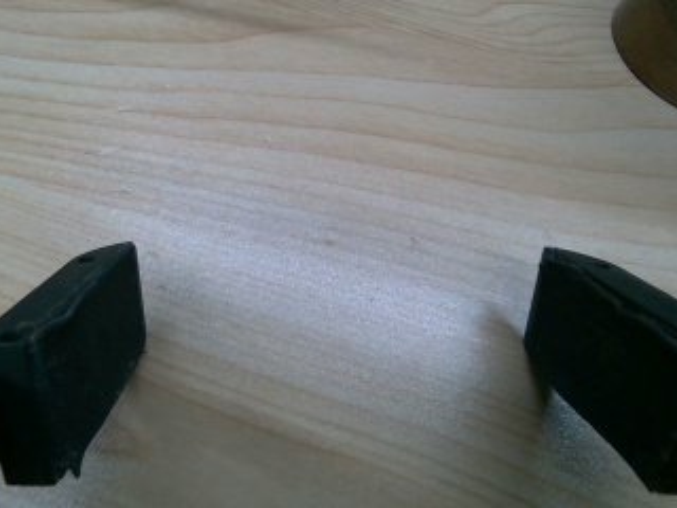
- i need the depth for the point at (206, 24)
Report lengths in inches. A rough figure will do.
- 6 inches.
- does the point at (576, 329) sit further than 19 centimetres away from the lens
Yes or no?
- No
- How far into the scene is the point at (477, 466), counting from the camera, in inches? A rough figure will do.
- Depth: 4 inches.
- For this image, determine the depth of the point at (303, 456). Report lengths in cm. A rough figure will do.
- 9 centimetres, roughly.
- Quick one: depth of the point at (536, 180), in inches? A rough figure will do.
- I'd estimate 5 inches.
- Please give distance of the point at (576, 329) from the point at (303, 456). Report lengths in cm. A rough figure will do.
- 5 centimetres or so.
